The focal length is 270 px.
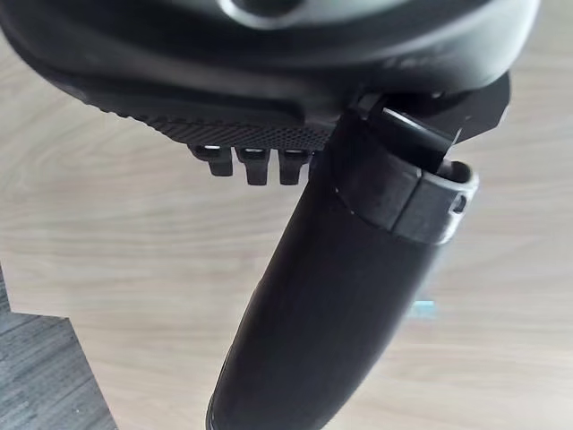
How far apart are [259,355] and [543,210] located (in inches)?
9.67

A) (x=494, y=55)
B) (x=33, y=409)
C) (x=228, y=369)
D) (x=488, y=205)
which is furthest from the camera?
(x=33, y=409)

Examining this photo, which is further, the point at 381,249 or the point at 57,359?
the point at 57,359

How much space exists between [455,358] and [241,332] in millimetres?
275

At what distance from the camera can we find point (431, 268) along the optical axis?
5.4 centimetres

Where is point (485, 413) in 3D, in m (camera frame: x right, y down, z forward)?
(0.189, 0.186, 0.265)

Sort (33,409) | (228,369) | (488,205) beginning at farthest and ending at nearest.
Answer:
1. (33,409)
2. (488,205)
3. (228,369)

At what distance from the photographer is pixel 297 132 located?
7.0 centimetres

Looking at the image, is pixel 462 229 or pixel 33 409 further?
pixel 33 409

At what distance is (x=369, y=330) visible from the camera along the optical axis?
2.22 inches

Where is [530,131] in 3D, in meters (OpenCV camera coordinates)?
(0.173, -0.071, 0.197)

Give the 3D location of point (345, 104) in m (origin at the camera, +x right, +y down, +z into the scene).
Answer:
(0.010, -0.025, 0.054)

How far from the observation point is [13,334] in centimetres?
48.3

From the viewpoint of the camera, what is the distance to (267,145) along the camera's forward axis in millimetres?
89

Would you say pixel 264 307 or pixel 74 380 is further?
pixel 74 380

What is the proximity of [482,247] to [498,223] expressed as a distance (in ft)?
0.08

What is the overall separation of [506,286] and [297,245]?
251mm

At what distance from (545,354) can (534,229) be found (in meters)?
0.11

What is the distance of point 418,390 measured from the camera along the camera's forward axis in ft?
0.95

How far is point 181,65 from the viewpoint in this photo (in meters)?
0.04

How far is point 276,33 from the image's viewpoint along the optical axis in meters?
0.04

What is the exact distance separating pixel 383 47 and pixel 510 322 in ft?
0.92

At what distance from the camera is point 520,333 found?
0.23 m
